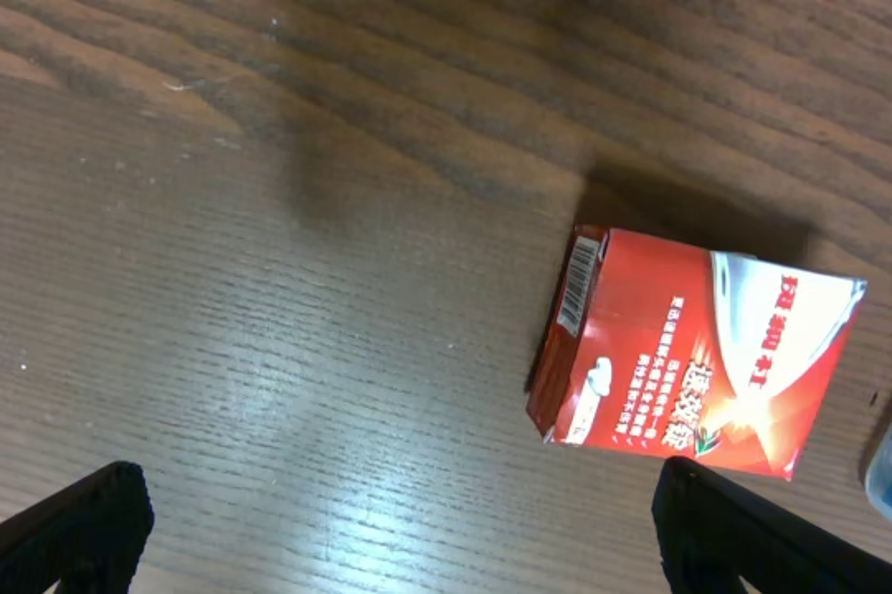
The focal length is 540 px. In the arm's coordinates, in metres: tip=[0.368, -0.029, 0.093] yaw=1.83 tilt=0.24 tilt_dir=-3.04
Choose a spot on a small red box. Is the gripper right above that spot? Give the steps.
Small red box: at (699, 332)
Where the gripper would land: (375, 328)
Gap right in the picture ≈ 0.097 m
Gap up in the picture ≈ 0.008 m
Picture right, in the arm's axes = (cos(yaw), sin(yaw)) = (cos(1.83), sin(1.83)) = (-0.256, 0.967)
Picture up, in the arm's axes = (-sin(yaw), cos(yaw)) = (-0.967, -0.256)
Move = gap right * picture right + gap up * picture up = 0.097 * (-0.256, 0.967) + 0.008 * (-0.967, -0.256) = (-0.033, 0.092) m
New position = tip + move = (0.368, -0.029) + (-0.033, 0.092) = (0.335, 0.063) m
Length of the move = sqrt((-0.033)^2 + 0.092^2) = 0.098 m
Lined up (within 0.02 m)? 0.098 >= 0.02, so no
